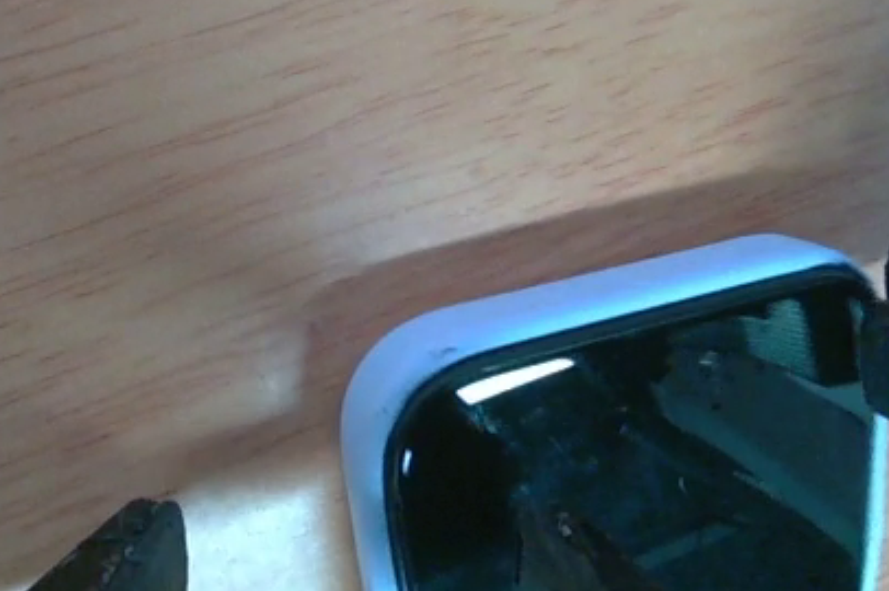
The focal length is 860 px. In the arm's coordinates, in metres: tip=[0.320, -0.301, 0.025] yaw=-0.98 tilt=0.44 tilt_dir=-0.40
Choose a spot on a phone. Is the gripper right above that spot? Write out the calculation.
Phone: pixel (675, 392)
Where the gripper would land: (327, 511)
Offset right in the image ~ 0.043 m
Offset up in the image ~ 0.012 m
Image right, in the arm's axes = (cos(yaw), sin(yaw)) = (cos(-0.98), sin(-0.98)) = (0.557, -0.830)
Image up, in the arm's axes = (-sin(yaw), cos(yaw)) = (0.830, 0.557)
Move = offset right * image right + offset up * image up = 0.043 * (0.557, -0.830) + 0.012 * (0.830, 0.557) = (0.034, -0.029) m
Target = tip + move = (0.320, -0.301) + (0.034, -0.029) = (0.354, -0.330) m
Distance to move = sqrt(0.034**2 + (-0.029)**2) = 0.045 m
Lined up (within 0.02 m)? 0.045 >= 0.02, so no
